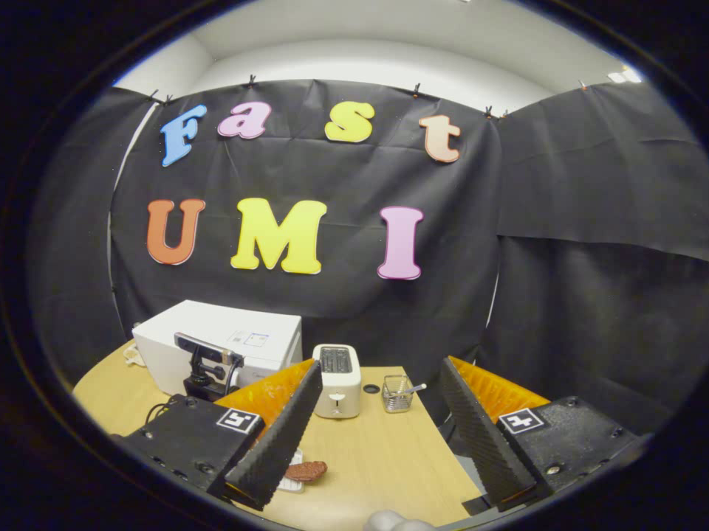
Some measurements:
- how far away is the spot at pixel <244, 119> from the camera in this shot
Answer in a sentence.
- From where the picture was taken, the spot at pixel <244, 119> is about 75.5 centimetres away.
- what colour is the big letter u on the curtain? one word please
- orange
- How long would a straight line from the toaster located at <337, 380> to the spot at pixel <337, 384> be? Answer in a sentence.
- Measured point to point, the toaster located at <337, 380> and the spot at pixel <337, 384> are 1.2 centimetres apart.
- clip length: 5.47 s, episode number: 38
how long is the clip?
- the clip is 5.47 s long.
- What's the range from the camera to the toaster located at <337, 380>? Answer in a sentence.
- In this image, the depth of the toaster located at <337, 380> is roughly 46.3 centimetres.
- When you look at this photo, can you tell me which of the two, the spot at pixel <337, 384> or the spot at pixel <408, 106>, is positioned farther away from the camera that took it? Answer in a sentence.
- Of the pair the spot at pixel <337, 384> and the spot at pixel <408, 106>, the one farther out is the spot at pixel <408, 106>.
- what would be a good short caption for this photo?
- gripper facing a tabletop and black curtain
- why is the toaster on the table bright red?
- the toaster isn't red, it's white.
